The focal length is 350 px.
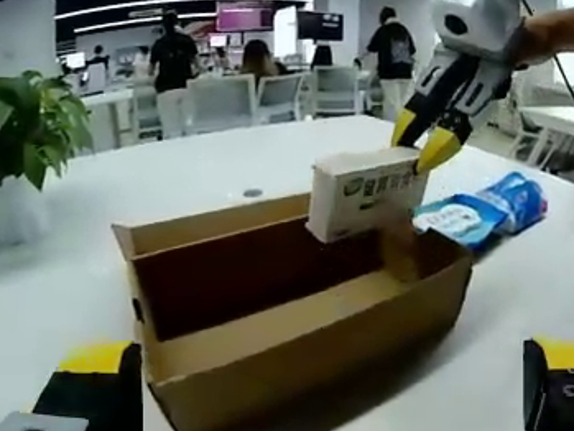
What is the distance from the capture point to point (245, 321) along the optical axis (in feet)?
1.16

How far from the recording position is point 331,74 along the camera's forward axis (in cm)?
321.7

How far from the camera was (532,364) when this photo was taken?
8.7 cm

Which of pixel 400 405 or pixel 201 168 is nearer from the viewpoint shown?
pixel 400 405

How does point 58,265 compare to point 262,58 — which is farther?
point 262,58

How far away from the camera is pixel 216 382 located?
0.20 meters

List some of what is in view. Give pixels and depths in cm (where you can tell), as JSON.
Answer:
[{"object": "open shoe box", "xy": [290, 319], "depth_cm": 35.4}, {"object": "bench", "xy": [10, 311]}]

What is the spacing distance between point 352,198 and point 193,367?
0.700ft

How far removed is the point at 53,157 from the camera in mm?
477

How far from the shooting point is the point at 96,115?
269.9cm

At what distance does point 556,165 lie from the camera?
192.4cm

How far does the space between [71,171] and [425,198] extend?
3.033 ft

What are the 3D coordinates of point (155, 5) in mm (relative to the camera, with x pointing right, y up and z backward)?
(-2671, 3894, -5449)

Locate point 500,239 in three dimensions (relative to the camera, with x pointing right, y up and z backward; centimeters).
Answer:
(32.4, -4.2, -46.0)

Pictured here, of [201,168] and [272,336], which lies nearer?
[272,336]

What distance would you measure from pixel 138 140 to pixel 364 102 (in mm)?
2357

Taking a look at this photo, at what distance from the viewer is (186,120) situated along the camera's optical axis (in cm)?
224.4

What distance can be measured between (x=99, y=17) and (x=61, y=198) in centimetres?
649.5
